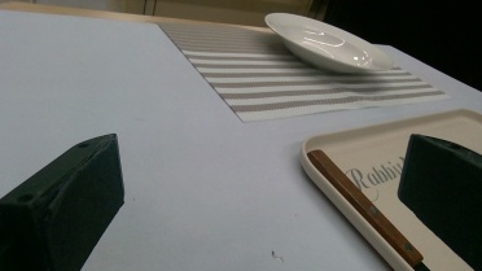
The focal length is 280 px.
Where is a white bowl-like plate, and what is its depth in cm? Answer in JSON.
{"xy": [328, 43], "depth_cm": 50.9}
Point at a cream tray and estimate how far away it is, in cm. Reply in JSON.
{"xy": [371, 141], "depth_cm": 28.2}
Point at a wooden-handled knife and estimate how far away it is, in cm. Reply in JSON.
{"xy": [364, 208], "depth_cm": 18.6}
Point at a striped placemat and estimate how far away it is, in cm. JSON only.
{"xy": [293, 81], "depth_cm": 36.1}
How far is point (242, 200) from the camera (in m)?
0.184
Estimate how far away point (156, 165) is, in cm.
19.0
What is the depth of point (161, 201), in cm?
16.8
